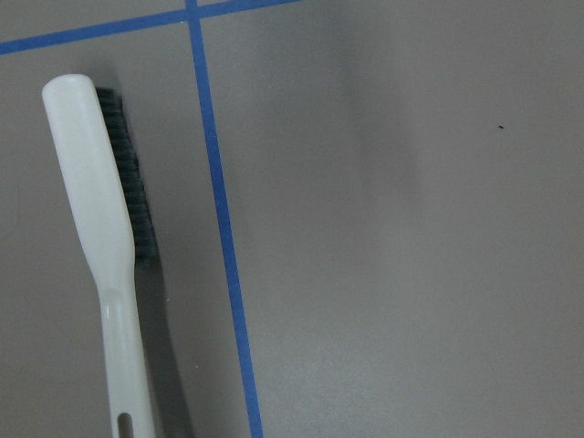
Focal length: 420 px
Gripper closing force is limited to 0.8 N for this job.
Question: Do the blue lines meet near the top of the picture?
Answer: Yes, they meet near the top left.

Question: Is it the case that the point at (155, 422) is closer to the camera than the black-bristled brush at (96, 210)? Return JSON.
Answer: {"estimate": false}

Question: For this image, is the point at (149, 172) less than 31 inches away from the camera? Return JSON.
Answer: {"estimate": true}

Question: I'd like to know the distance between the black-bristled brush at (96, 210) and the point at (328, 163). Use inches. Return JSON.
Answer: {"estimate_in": 7.0}

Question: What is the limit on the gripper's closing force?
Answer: 0.8 N

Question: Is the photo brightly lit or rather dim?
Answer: Rather dim

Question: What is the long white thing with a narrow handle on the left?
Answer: A brush

